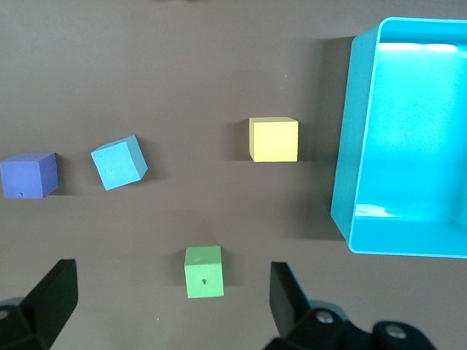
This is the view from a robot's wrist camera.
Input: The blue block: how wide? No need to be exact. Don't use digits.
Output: Three inches.
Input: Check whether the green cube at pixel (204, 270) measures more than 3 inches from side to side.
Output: Nope.
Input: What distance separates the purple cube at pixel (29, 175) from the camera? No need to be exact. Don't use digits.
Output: Twenty inches.
